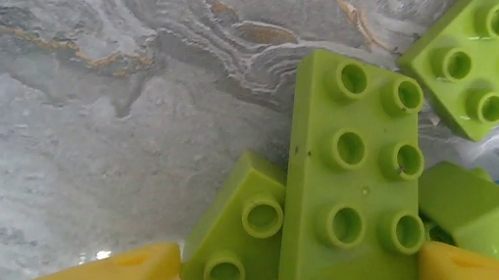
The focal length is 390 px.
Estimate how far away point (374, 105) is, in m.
0.09
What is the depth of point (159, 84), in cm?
9.9
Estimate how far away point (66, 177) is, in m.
0.10
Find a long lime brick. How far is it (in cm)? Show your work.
Location: (350, 199)
Edge pixels: (285, 197), (417, 206)
Size in the image = sqrt((417 - 285)^2 + (206 - 197)^2) = 132 px
Real size: about 3.1 cm
Distance from the camera = focal length * real size / size in the image = 390 * 3.1 / 132 = 9.2 cm
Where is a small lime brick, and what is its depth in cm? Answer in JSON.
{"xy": [237, 227], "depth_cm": 8.8}
